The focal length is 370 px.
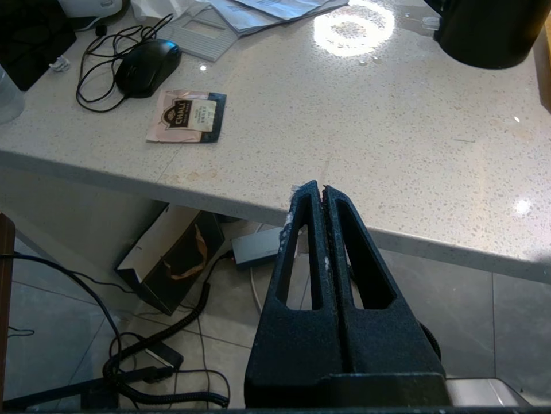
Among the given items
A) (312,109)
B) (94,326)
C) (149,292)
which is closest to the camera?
(312,109)

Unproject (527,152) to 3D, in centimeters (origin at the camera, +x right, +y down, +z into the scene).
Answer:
(30.1, -6.5, 43.4)

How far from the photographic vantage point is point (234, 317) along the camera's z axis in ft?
3.871

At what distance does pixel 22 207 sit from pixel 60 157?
1.165 feet

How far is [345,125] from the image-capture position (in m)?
0.470

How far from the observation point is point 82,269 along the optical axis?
0.915m

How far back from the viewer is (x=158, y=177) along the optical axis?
43.0 centimetres

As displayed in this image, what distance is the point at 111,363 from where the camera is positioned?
3.645ft

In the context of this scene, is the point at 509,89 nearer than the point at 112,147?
No

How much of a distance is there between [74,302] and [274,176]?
1116 millimetres

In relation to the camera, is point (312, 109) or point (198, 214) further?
point (198, 214)

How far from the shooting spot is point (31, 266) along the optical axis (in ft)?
4.357

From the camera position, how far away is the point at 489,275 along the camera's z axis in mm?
1168

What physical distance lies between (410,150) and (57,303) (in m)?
1.262

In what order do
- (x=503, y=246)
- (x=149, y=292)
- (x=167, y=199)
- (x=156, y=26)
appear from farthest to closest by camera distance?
(x=149, y=292) > (x=156, y=26) > (x=167, y=199) > (x=503, y=246)

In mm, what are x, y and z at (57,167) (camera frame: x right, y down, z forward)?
(-263, -48, 460)

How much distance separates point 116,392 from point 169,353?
167mm

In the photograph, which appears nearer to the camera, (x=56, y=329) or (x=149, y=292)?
(x=149, y=292)

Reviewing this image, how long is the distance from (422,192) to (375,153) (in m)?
0.072

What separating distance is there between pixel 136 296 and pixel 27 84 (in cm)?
75.6

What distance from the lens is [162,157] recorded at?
0.447 meters

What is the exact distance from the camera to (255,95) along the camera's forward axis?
505 millimetres

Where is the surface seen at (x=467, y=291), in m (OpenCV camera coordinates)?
(0.606, 0.267, 1.150)
